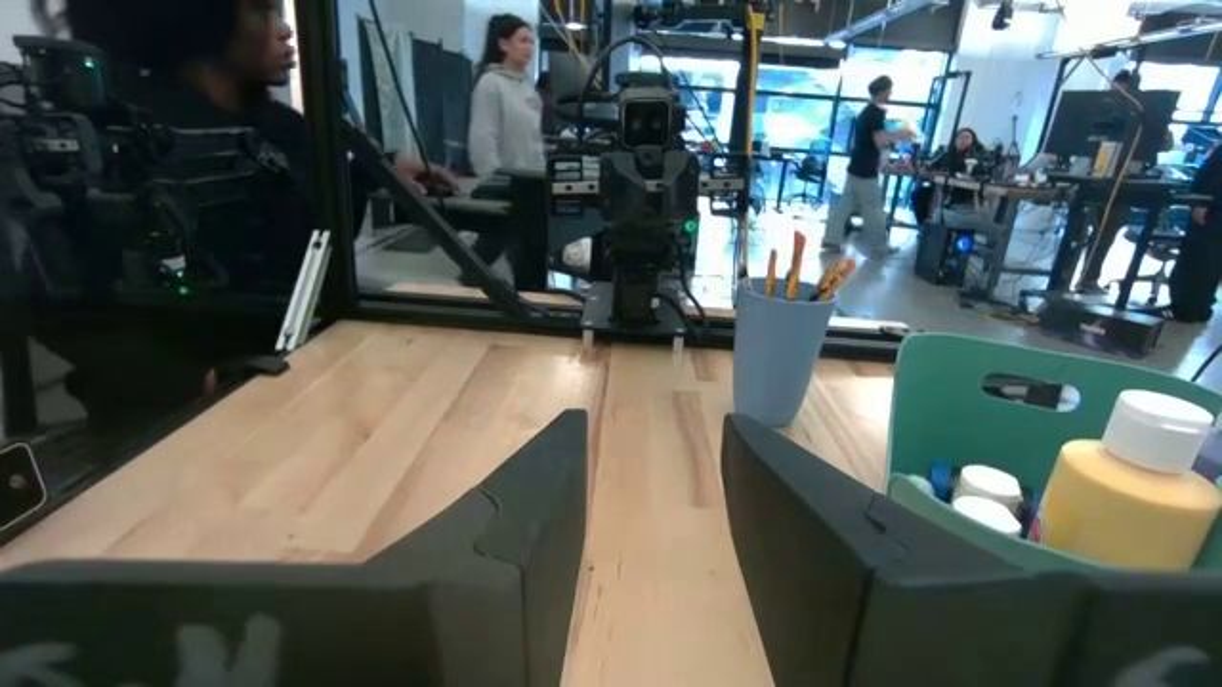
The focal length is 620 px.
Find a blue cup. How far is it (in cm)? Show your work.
Position in the image: (778, 325)
Endpoints: (734, 350), (815, 357)
Apparent size = √((815 - 734)² + (357 - 350)²) = 81 px
Actual size ≈ 7.0 cm
Distance = focal length × actual size / apparent size = 620 × 7.0 / 81 = 53.6 cm
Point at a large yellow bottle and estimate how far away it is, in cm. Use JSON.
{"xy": [1131, 506], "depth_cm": 22.3}
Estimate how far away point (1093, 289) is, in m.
4.070
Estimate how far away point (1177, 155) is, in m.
3.747
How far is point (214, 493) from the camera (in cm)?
40.9
